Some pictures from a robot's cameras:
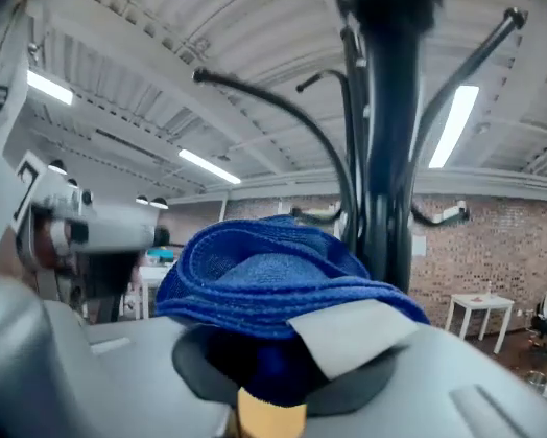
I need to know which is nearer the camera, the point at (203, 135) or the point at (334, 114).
point at (334, 114)
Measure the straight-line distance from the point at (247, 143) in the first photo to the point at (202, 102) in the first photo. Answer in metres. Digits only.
0.74
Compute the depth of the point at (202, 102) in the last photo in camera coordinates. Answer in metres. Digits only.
1.32
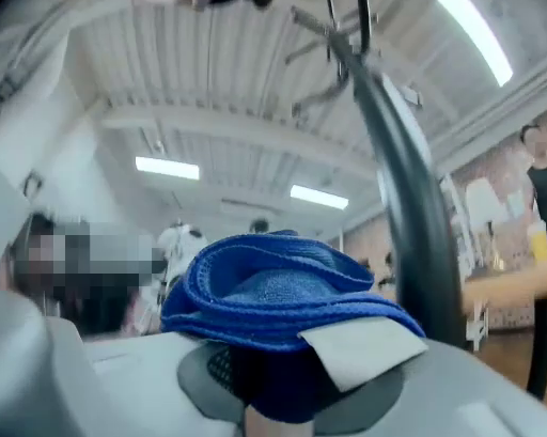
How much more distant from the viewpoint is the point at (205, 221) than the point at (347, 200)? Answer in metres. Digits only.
1.82
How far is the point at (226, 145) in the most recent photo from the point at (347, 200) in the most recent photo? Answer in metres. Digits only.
2.26
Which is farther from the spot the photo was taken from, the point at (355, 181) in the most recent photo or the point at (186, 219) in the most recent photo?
point at (186, 219) in the most recent photo
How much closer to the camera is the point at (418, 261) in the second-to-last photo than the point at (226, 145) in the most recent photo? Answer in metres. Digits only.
0.95
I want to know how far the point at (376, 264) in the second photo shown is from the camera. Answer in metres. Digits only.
2.65
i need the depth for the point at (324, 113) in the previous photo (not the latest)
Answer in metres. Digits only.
1.59
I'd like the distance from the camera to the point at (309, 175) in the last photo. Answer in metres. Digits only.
3.01
